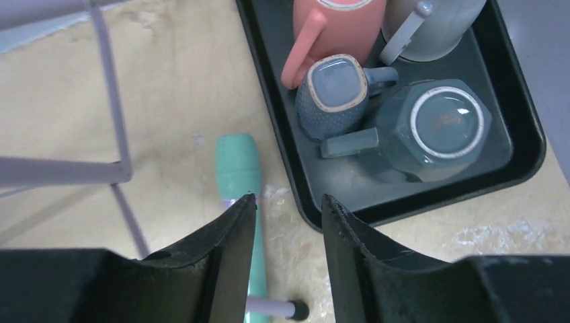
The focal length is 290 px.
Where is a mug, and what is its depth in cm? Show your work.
Pixel: (339, 85)
Endpoints: (311, 67), (363, 113)
Size in the image = √((363 − 311)² + (113 − 67)²) = 69 px
True size ≈ 5.3 cm
Depth = focal length × true size ÷ size in the image = 290 × 5.3 ÷ 69 = 22.3 cm
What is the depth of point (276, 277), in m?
0.303
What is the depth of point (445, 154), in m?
0.188
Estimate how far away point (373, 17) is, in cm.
22.5
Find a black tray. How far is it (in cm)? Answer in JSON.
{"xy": [481, 63], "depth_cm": 29.9}
